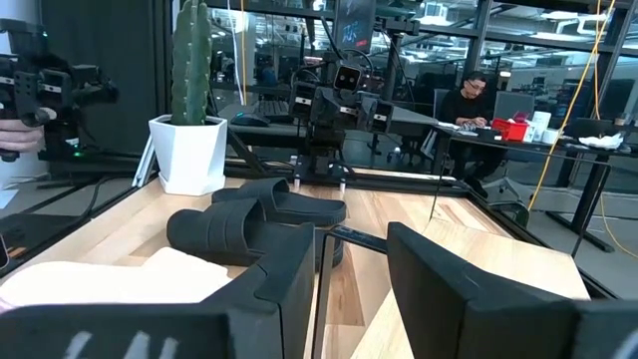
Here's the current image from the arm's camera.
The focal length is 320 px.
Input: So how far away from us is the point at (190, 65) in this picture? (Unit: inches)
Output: 22.7 in, roughly.
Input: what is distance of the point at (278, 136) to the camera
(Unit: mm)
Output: Looks like 1063 mm.
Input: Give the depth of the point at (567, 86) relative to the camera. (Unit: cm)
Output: 397.7 cm, roughly.
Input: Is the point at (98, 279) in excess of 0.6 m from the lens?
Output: no
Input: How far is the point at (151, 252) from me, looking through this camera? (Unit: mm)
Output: About 432 mm from the camera.
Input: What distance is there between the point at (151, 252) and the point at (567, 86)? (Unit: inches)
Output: It comes to 196.1 in.
